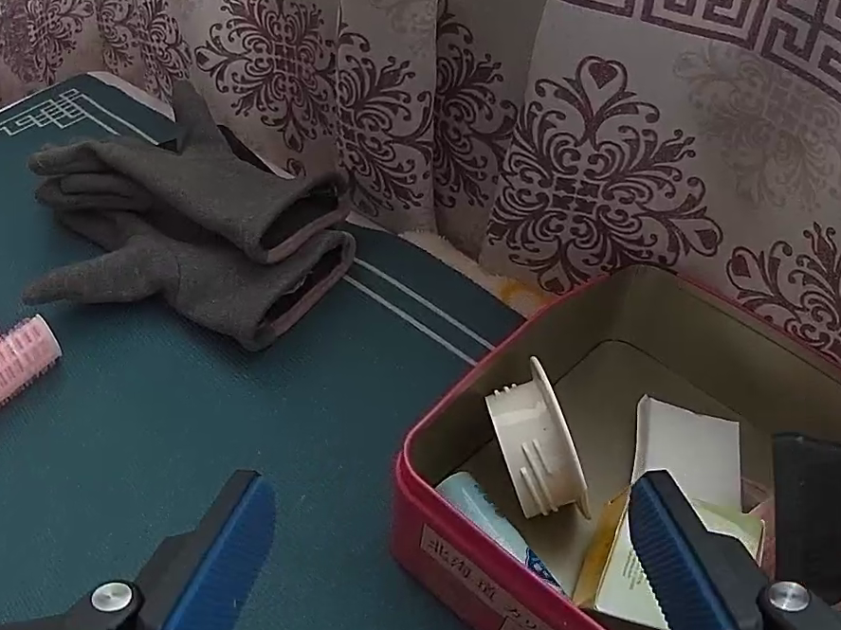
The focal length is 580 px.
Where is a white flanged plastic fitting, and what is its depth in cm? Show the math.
Position in the image: (533, 449)
Endpoints: (516, 384), (559, 509)
Span in the image = √((559 − 516)² + (509 − 384)²) = 132 px
True span ≈ 4.9 cm
Depth = focal length × true span / span in the image = 580 × 4.9 / 132 = 21.5 cm
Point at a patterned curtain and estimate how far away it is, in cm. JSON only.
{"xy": [585, 132], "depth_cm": 23.8}
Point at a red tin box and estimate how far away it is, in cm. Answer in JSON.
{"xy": [538, 591], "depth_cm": 14.8}
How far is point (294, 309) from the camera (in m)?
0.286
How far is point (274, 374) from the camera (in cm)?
26.5
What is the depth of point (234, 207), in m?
0.271
